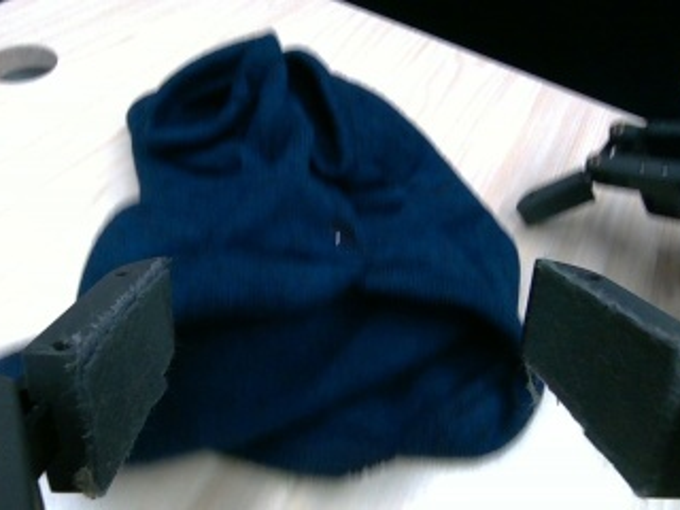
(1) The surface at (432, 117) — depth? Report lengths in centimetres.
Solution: 34.6 cm
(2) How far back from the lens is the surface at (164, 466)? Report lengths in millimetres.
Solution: 178 mm
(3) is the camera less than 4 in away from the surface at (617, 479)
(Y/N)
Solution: N
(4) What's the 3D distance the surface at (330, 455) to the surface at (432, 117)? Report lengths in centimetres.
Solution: 25.6 cm
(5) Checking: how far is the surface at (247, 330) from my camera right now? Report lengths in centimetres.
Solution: 15.7 cm
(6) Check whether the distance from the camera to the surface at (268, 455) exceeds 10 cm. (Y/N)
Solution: Y
